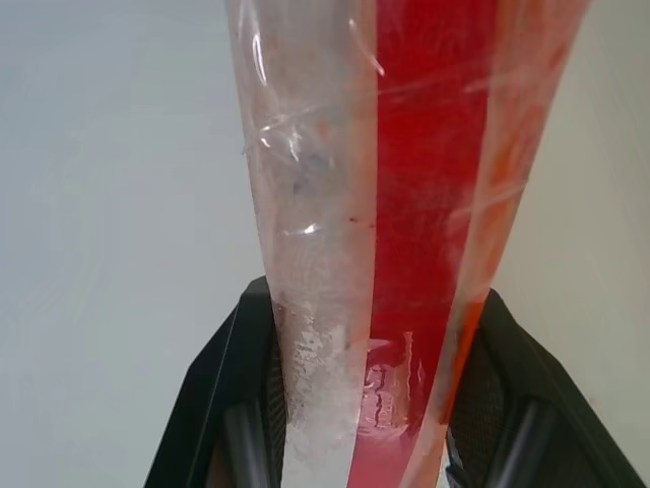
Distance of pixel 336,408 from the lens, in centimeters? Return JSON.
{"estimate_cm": 7.9}
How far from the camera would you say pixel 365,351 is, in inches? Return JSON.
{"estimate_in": 2.7}
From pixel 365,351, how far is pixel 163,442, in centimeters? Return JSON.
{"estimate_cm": 3.4}
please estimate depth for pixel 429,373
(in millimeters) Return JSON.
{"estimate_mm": 71}
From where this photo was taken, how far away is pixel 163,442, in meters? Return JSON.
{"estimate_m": 0.058}
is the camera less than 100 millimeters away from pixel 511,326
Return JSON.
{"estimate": true}
